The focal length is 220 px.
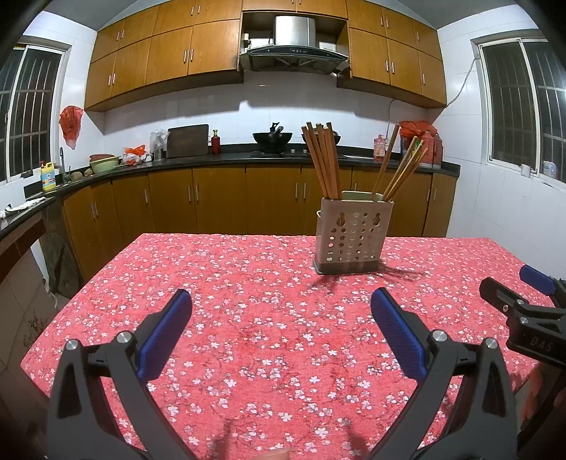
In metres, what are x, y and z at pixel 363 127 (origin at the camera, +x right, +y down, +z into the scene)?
(0.805, -1.017, 1.871)

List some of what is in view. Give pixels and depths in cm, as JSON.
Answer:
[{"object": "beige perforated utensil holder", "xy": [354, 236], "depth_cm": 36.8}, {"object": "red floral tablecloth", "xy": [269, 318], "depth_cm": 28.5}, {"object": "dark counter", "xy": [212, 159], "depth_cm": 145.4}]

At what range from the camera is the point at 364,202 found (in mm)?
339

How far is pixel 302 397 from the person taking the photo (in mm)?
172

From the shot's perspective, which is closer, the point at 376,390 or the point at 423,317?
the point at 376,390

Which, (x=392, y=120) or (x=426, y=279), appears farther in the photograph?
(x=392, y=120)

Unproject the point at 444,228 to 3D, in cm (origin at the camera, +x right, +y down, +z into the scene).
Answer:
(160.2, -2.4, 171.4)

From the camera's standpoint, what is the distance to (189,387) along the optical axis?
0.562 ft

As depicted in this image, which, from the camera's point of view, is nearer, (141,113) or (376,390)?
(376,390)

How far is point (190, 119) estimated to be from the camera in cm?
172.9

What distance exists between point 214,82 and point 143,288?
192.9cm

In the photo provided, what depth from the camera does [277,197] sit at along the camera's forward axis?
1499mm

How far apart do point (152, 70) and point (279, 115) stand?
124.9 cm

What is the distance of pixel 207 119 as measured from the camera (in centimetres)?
175.0

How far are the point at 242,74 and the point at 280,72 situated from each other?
0.38 m

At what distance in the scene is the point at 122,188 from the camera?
1.35 meters

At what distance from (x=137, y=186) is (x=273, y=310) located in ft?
5.22

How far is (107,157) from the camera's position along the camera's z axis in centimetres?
149.8
